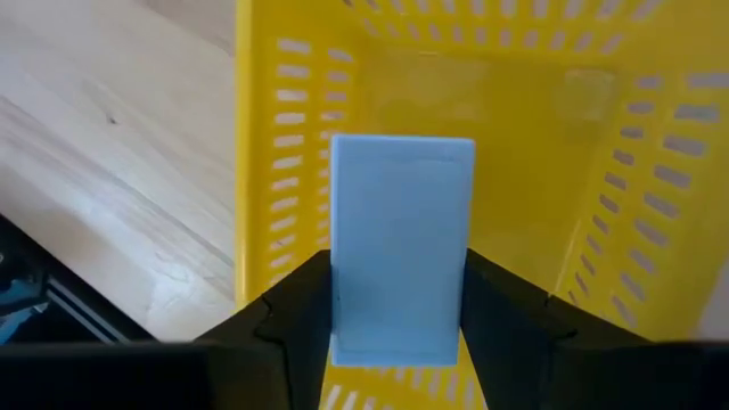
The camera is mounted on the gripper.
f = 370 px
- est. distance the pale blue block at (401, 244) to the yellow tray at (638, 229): 6.4 centimetres
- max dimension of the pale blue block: 5.8 centimetres
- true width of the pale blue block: 3.3 centimetres
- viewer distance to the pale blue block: 9.0 centimetres
